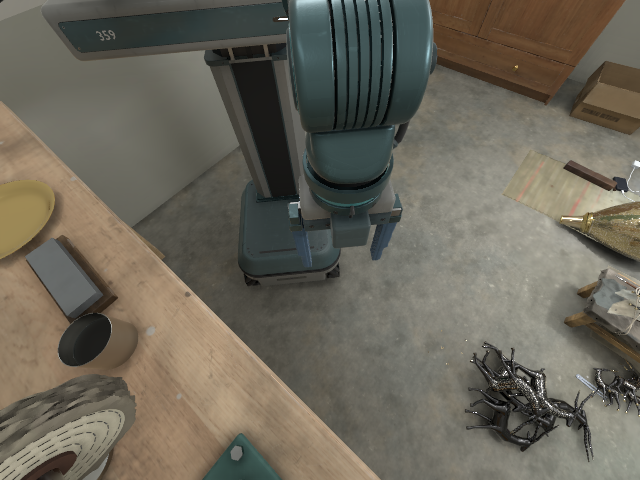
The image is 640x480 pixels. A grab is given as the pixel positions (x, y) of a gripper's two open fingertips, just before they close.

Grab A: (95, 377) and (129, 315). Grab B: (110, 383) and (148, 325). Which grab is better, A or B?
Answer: A

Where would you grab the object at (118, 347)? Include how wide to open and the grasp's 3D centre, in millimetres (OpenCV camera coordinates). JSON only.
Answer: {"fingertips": [[97, 377], [129, 315]], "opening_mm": 89, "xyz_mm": [-306, 156, 404]}

